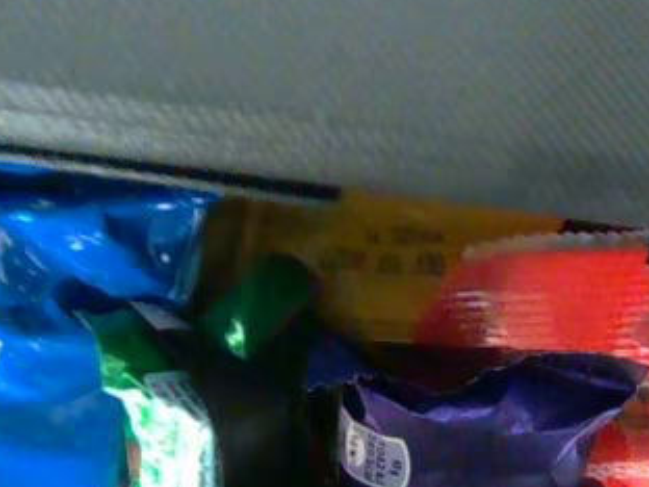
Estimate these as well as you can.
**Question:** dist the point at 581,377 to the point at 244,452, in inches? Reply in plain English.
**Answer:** The segment joining the point at 581,377 and the point at 244,452 has a length of 1.6 in.

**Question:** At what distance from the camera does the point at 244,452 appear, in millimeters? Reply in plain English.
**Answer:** The point at 244,452 has a depth from the camera of 81 mm.

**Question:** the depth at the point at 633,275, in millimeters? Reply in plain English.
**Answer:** The point at 633,275 has a depth from the camera of 102 mm.

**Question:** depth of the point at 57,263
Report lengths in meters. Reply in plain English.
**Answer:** The z-distance from the camera to the point at 57,263 is 0.084 m.

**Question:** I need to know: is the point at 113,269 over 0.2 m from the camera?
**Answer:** no

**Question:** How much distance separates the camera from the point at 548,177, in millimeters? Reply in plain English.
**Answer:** Along the camera's viewing axis, the point at 548,177 is 54 mm out.

